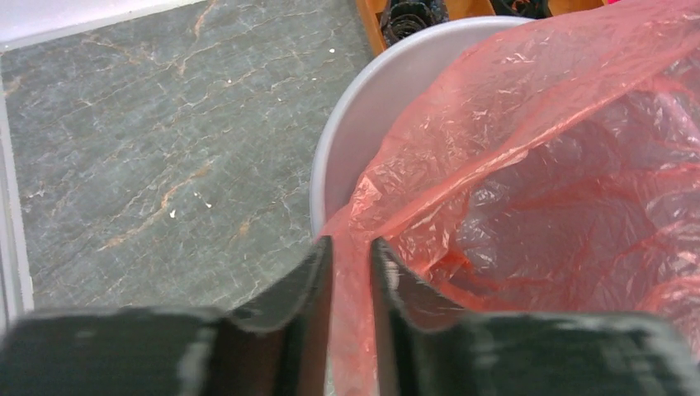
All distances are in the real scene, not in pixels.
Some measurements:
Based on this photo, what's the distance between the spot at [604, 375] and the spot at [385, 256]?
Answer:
Approximately 3.4 in.
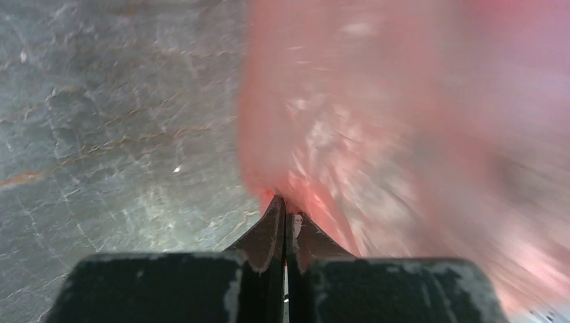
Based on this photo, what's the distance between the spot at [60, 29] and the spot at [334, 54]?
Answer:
Approximately 8.6 in.
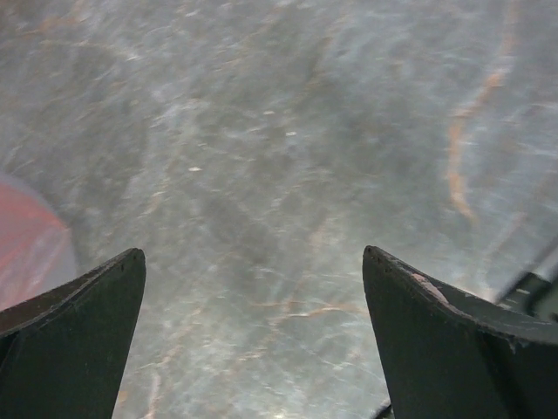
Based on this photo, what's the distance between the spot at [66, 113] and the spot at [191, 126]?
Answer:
Approximately 4.1 in.
